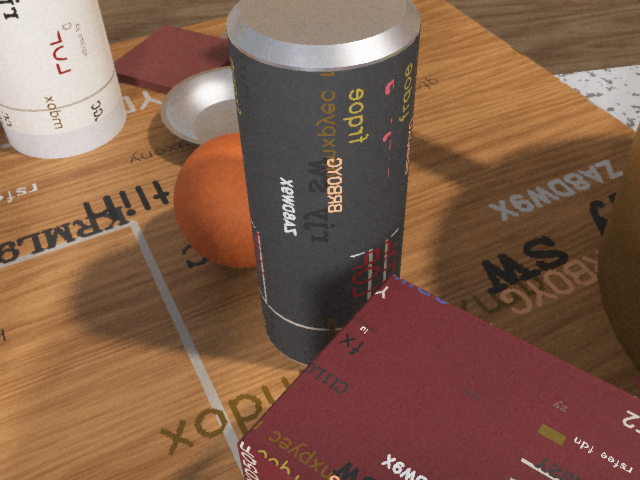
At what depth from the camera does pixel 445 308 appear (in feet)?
0.591

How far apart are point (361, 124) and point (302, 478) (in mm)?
90

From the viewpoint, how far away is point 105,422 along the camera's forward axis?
248 millimetres

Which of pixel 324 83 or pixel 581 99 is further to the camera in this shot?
pixel 581 99

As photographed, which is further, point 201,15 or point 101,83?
point 201,15

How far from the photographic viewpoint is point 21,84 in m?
0.331

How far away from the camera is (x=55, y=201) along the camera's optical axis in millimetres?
337

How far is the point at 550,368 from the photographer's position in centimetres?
16.6

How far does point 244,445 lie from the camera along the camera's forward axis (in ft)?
0.504

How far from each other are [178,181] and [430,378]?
0.496 feet

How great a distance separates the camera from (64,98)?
0.341 meters

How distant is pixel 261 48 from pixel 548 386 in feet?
0.354

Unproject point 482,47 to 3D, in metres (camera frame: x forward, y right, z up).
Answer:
(0.435, 0.102, 0.121)

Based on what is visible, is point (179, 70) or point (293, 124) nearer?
point (293, 124)

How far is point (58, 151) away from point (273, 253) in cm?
18.8

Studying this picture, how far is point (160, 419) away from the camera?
0.815ft

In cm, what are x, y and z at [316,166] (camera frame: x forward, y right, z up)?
(19.1, -0.1, 2.0)
